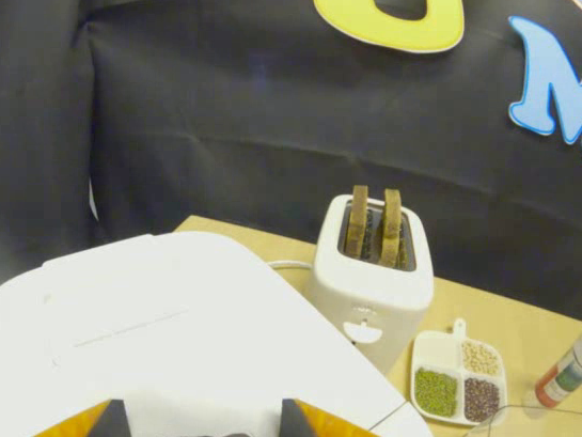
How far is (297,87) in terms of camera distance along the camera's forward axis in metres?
0.646

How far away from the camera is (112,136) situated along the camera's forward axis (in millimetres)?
758

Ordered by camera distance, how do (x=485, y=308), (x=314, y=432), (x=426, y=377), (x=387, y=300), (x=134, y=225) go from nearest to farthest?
(x=314, y=432), (x=387, y=300), (x=426, y=377), (x=485, y=308), (x=134, y=225)

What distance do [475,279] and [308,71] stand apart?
2.080 feet

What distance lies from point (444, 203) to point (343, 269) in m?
0.431

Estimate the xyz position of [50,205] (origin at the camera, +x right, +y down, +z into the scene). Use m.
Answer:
(-0.555, -0.055, 0.658)

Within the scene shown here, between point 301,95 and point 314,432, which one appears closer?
point 314,432

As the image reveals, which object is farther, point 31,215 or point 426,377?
point 31,215

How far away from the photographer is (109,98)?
71.3 cm

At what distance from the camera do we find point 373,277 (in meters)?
0.362

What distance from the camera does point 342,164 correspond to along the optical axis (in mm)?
700

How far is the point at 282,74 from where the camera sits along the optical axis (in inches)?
25.17

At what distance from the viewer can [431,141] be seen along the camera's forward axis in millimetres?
640

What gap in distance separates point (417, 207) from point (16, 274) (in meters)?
0.927

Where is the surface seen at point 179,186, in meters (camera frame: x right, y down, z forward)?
(-0.264, -0.093, 0.791)

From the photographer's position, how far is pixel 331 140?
682mm

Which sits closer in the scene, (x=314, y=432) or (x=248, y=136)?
(x=314, y=432)

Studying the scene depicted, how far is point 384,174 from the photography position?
69.1cm

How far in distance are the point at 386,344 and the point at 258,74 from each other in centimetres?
59.3

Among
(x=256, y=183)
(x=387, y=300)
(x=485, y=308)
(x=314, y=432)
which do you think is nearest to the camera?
(x=314, y=432)

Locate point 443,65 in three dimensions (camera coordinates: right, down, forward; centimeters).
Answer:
(32.5, -34.8, 56.8)

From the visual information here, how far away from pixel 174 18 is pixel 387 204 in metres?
0.618

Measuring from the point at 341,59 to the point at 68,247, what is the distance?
2.659 feet
